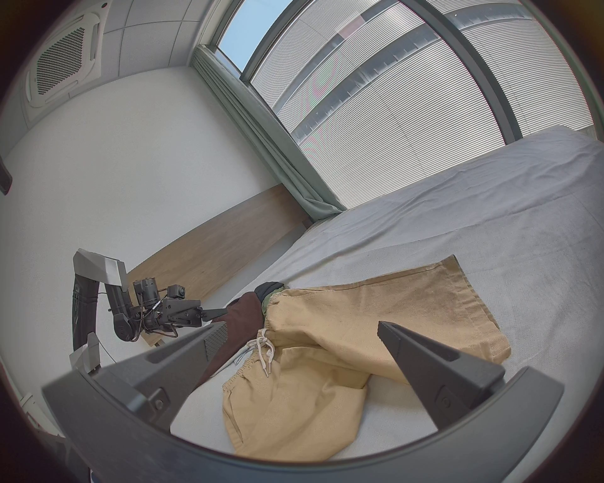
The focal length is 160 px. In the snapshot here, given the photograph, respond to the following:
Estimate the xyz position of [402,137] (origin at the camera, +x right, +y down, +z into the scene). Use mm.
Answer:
(629, -645, 807)

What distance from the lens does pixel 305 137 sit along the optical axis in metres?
1.154

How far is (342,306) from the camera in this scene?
0.338 metres

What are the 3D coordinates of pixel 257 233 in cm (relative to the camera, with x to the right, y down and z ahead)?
(-31.8, -6.1, 114.9)

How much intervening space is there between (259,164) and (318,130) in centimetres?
62.3

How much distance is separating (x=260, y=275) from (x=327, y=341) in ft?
2.584

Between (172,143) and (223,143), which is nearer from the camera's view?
(172,143)

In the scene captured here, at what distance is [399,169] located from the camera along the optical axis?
3.034 feet

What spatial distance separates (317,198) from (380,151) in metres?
0.580

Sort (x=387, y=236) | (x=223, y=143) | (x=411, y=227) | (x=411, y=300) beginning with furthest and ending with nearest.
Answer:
(x=223, y=143) → (x=387, y=236) → (x=411, y=227) → (x=411, y=300)

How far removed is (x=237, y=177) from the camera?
1235 millimetres

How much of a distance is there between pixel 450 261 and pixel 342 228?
64.1cm

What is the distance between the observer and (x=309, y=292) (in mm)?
427

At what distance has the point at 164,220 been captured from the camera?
0.824m

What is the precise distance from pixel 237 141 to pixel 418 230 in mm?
1577

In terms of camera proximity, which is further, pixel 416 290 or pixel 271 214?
pixel 271 214

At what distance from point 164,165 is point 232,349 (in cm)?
124.4

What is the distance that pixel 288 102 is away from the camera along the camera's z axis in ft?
3.492

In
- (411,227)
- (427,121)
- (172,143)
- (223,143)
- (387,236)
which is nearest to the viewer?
(411,227)

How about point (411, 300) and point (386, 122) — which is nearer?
point (411, 300)

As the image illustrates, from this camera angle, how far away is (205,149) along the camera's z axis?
1.100 m

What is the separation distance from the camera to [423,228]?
15.59 inches

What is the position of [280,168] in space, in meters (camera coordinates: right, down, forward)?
(-0.179, -0.604, 1.272)
